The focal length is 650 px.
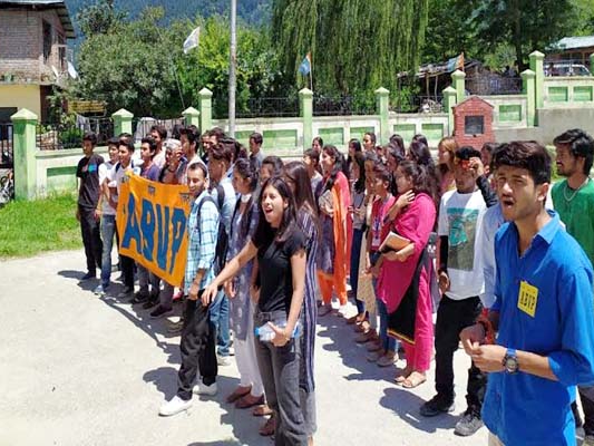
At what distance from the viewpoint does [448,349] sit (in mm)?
4363

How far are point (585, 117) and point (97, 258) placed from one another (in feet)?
67.4

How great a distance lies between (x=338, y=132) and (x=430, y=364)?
14646mm

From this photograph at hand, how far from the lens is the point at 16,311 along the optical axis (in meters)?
7.31

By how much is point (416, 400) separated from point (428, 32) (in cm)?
3451

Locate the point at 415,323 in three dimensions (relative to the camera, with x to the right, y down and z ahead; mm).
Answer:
(912, 779, 5005)

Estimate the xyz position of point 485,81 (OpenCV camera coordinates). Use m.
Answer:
(7.26, -5.43, 24.93)

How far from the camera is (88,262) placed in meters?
8.51

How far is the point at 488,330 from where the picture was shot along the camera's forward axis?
261 cm

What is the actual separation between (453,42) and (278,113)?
1699 cm

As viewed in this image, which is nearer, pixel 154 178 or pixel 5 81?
pixel 154 178

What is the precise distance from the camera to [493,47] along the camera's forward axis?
32.7 m

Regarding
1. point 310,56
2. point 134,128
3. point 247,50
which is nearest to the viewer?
point 134,128

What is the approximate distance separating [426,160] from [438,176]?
685mm

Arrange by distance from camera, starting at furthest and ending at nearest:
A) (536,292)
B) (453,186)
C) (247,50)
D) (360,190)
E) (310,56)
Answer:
(247,50) → (310,56) → (360,190) → (453,186) → (536,292)

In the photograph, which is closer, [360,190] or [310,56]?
[360,190]

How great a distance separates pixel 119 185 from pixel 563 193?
17.4ft

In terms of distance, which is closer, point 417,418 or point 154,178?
point 417,418

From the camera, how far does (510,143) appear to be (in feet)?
7.97

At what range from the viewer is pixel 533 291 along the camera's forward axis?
2.31m

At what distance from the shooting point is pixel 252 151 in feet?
28.2

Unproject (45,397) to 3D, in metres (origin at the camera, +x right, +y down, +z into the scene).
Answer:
(-1.92, 1.33, 4.99)

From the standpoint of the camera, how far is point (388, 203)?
5434mm
